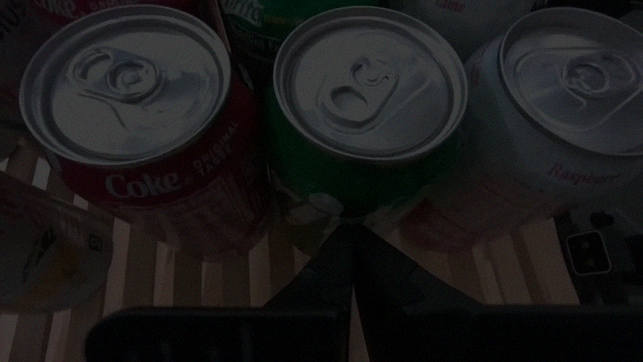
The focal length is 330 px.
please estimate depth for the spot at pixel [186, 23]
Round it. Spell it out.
Four inches

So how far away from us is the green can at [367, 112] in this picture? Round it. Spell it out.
Three inches

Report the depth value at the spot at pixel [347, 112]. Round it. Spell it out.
Three inches

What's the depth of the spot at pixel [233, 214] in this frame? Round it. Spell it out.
Five inches

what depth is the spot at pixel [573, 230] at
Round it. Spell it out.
Fourteen inches

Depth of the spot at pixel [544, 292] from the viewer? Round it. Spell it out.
Eight inches

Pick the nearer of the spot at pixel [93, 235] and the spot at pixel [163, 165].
The spot at pixel [163, 165]

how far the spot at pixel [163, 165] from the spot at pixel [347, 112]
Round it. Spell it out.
Two inches

